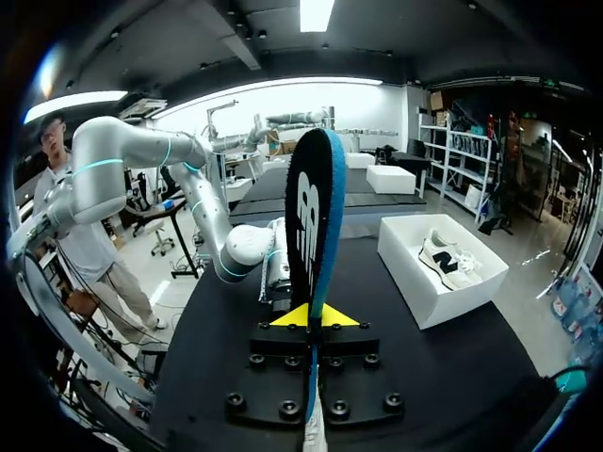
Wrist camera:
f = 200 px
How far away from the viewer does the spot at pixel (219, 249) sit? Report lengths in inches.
Around 18.3 inches.
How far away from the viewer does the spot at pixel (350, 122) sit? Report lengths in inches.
Around 156.7 inches.
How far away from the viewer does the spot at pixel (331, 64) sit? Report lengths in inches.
Around 128.7 inches.
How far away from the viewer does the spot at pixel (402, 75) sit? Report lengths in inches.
Around 131.6 inches.
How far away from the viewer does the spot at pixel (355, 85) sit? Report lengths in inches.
Around 140.9 inches.
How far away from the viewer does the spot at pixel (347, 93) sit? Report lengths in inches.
Around 144.8 inches.
